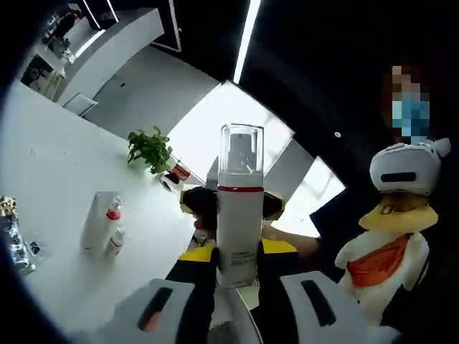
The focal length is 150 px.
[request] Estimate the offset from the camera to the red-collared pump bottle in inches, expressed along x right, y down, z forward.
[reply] 0.2, 0.5, 3.7
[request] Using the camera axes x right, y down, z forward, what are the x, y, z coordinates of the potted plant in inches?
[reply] -22.7, -5.7, 35.4
